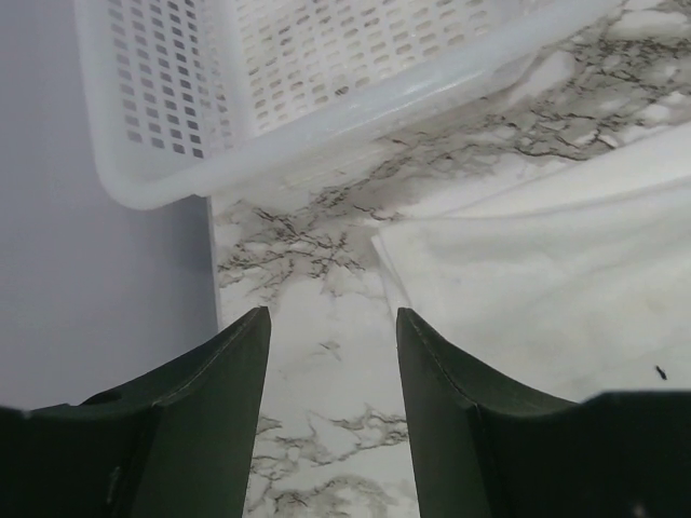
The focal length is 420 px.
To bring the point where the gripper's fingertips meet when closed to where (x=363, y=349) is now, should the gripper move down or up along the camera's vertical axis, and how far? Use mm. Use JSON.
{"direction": "down", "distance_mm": 36}

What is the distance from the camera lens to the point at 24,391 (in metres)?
0.22

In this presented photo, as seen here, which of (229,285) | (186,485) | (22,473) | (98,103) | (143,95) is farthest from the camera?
(229,285)

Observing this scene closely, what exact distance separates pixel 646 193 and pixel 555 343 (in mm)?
92

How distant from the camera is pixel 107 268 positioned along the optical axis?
0.28 metres

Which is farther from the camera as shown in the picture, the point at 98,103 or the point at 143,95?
the point at 143,95

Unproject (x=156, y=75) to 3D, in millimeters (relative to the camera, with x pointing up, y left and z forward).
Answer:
(121, 123, 268)

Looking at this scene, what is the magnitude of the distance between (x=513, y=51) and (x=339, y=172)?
0.15m

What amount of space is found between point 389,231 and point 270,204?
0.307ft

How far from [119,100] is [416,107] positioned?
0.18 meters

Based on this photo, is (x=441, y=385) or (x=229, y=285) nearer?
(x=441, y=385)

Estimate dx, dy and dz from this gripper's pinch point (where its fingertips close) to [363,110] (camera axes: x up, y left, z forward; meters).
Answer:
(0.081, -0.012, 0.022)

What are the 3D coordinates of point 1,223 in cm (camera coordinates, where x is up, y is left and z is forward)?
(2.1, 18.5, 22.3)

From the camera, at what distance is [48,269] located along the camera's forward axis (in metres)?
0.24

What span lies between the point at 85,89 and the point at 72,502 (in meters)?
0.25

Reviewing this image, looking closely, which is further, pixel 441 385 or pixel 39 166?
pixel 39 166

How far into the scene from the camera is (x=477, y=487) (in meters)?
0.06

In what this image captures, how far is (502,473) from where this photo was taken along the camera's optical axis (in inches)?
2.16

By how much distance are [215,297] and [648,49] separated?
322 mm

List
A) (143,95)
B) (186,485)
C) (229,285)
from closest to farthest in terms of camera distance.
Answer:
(186,485) < (143,95) < (229,285)

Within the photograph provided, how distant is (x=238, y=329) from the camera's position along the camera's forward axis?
0.386 ft

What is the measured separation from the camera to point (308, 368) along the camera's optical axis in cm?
28.7

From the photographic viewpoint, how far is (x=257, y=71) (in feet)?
1.04

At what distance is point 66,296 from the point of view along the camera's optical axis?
24.8 cm

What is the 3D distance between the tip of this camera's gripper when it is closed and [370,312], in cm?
12.7

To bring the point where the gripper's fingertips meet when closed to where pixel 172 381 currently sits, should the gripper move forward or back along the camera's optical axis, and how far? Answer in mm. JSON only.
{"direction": "back", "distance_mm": 67}

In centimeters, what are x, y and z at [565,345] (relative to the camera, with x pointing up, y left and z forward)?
(-4.5, -11.8, 22.9)
